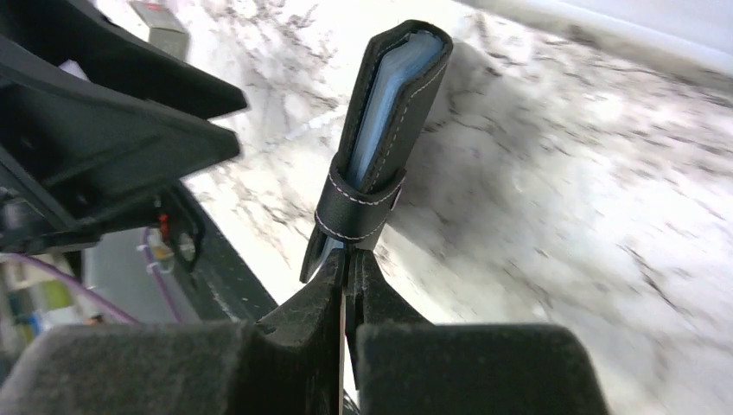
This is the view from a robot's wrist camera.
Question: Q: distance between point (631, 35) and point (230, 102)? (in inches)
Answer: 7.8 in

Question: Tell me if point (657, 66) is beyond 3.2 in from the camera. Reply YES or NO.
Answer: YES

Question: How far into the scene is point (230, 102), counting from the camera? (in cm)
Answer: 22.4 cm

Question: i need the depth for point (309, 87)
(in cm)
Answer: 23.9 cm

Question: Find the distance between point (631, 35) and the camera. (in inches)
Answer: 5.0 in

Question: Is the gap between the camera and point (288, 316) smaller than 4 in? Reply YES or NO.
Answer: YES

